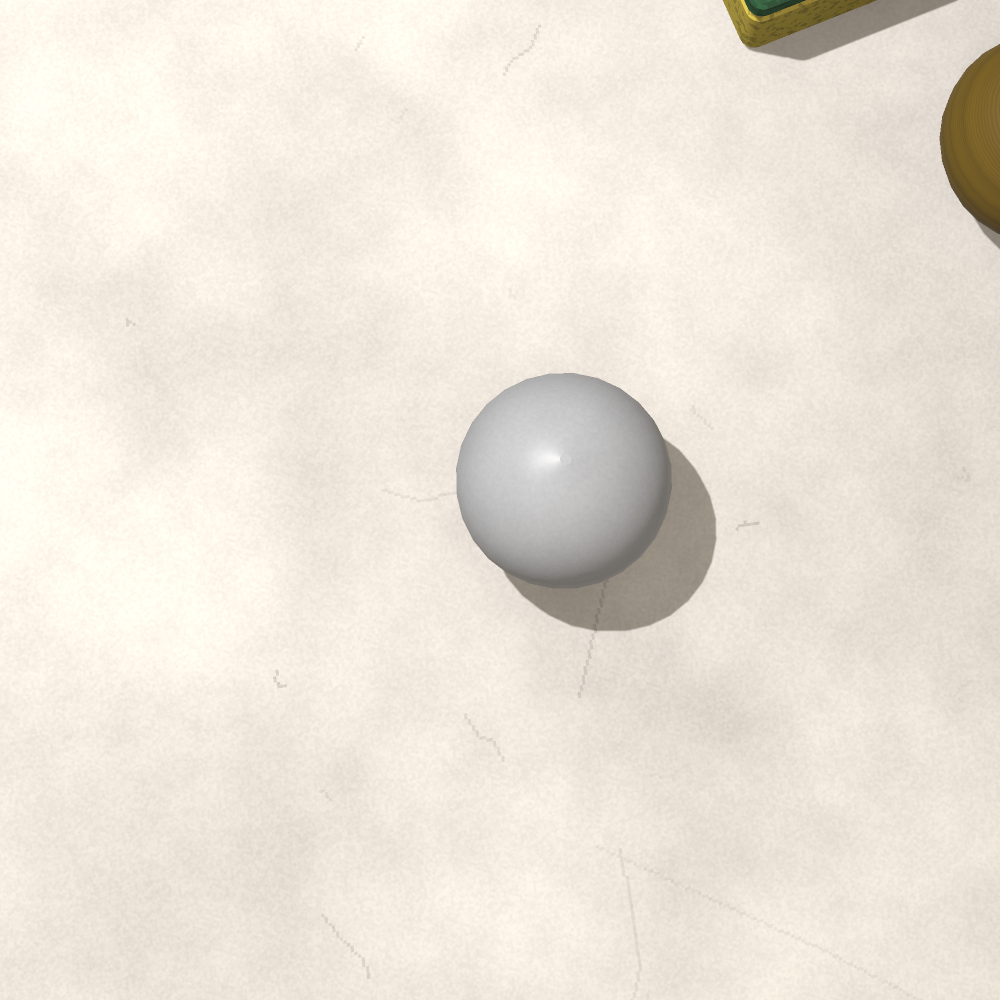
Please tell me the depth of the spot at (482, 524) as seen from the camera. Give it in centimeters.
53.9 cm
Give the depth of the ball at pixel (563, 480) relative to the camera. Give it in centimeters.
52.9 cm
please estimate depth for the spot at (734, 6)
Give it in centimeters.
58.1 cm
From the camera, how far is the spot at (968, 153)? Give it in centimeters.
55.2 cm
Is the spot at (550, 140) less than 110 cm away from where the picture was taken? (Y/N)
Y
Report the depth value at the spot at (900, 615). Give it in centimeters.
56.7 cm
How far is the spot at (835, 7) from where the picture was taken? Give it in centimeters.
58.2 cm
